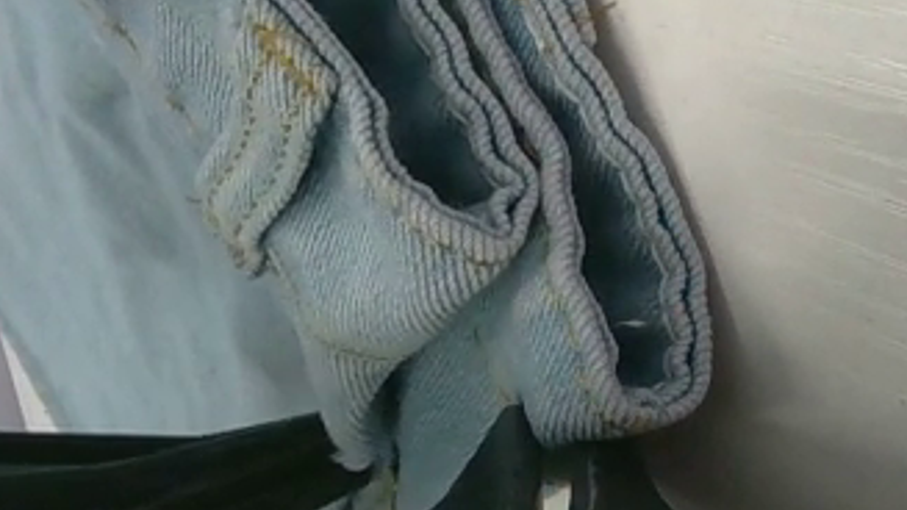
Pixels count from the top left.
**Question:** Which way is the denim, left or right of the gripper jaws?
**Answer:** Left.

